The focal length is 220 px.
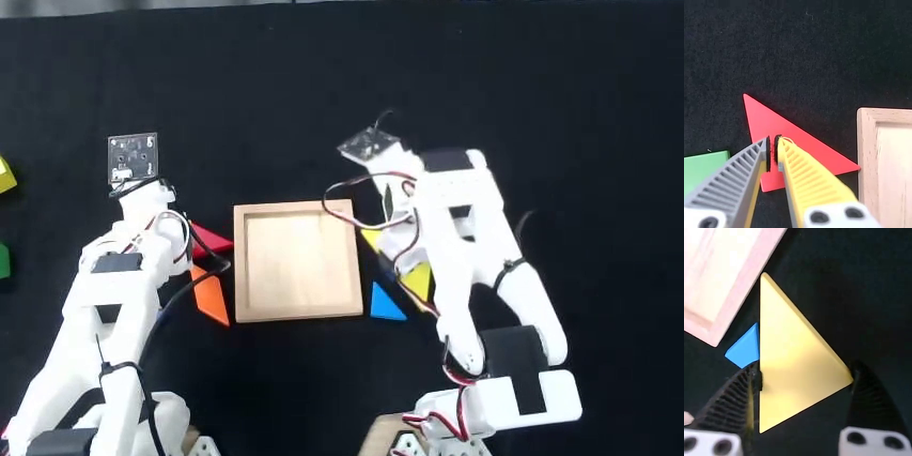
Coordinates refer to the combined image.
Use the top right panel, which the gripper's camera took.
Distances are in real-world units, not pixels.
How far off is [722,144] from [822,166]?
3.02 inches

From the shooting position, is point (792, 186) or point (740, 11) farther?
point (740, 11)

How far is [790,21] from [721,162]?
113mm

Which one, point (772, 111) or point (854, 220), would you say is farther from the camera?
point (772, 111)

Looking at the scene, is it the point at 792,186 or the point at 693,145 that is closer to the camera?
the point at 792,186

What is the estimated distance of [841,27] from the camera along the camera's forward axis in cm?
16.7

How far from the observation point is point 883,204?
0.489 ft

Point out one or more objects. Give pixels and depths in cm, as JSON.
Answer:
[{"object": "red triangle", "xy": [761, 121], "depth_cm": 14.1}]

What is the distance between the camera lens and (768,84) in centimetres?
15.4

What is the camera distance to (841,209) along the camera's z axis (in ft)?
0.246

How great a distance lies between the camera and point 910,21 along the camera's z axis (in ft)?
0.568

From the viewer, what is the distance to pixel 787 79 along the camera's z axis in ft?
0.513

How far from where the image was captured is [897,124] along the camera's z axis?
159 mm

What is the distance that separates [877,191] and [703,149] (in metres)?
0.120

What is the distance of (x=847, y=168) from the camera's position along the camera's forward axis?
144 millimetres

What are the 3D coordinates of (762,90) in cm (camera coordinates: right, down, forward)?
(-2.6, -1.7, 15.3)

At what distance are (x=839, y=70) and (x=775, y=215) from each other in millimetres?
110

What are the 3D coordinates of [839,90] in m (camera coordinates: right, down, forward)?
(0.030, -0.017, 0.159)
